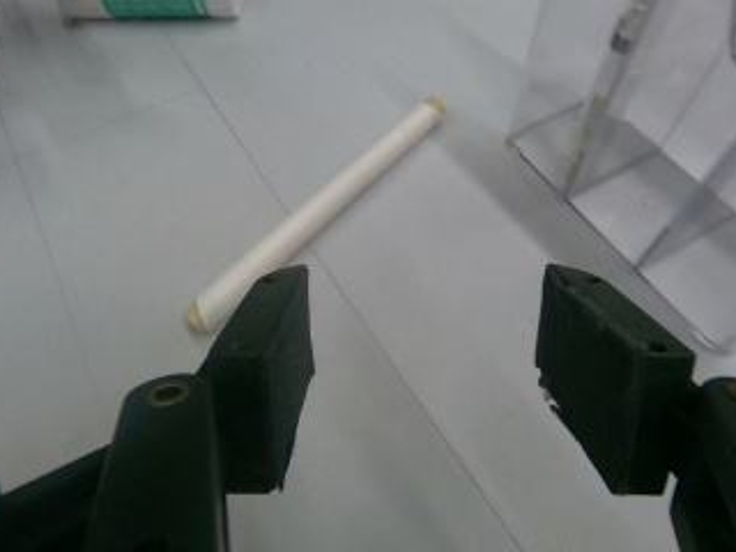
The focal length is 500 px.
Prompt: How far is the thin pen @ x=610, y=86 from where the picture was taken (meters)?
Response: 0.163 meters.

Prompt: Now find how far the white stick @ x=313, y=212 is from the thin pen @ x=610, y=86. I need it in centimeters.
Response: 11.4 centimeters.

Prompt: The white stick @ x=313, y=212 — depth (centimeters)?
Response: 19.8 centimeters.

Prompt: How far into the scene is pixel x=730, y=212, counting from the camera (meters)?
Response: 0.200 meters.

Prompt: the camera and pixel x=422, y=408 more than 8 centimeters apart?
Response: Yes.

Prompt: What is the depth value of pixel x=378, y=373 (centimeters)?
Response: 17.4 centimeters.

